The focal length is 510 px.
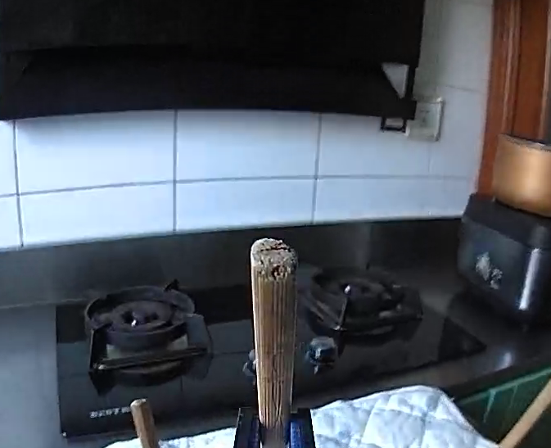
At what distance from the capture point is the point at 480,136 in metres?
1.33

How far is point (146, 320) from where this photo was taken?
32.32 inches

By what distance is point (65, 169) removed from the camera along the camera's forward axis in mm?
944

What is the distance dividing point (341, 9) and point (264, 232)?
51.6cm

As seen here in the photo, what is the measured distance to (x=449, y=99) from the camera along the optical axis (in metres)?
1.25

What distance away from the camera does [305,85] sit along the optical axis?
3.370 ft

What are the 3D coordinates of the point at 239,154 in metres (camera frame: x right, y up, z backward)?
(-0.077, 0.150, -1.080)

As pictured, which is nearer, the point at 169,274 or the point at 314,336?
the point at 314,336

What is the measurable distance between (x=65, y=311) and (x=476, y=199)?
0.89 metres

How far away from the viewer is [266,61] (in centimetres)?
98.2

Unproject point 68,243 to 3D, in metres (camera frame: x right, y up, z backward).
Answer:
(-0.417, -0.031, -0.961)

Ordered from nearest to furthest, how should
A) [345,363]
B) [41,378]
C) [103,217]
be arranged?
[41,378] < [345,363] < [103,217]

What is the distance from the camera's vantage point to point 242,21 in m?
0.91

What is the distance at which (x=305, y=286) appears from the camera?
1006 mm

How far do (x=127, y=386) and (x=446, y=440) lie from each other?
0.46 m

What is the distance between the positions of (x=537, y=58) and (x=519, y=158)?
1.361ft
